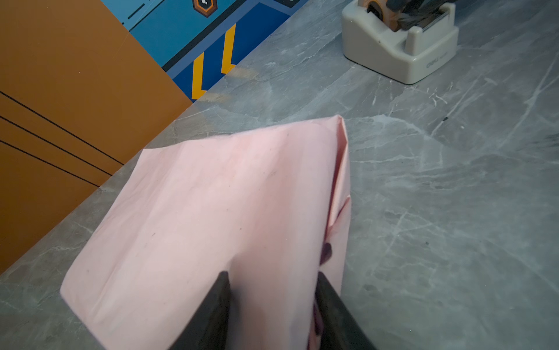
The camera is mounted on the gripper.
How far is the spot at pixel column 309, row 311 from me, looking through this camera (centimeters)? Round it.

Maybe 7 cm.

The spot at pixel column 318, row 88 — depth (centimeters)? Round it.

Its depth is about 26 cm.

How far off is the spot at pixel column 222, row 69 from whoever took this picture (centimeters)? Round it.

About 42 cm from the camera.

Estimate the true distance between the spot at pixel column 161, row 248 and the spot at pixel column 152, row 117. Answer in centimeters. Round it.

It's about 37 cm.

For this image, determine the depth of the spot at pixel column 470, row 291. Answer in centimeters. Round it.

The camera is 11 cm from the spot at pixel column 470, row 291.

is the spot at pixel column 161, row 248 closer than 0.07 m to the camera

Nope

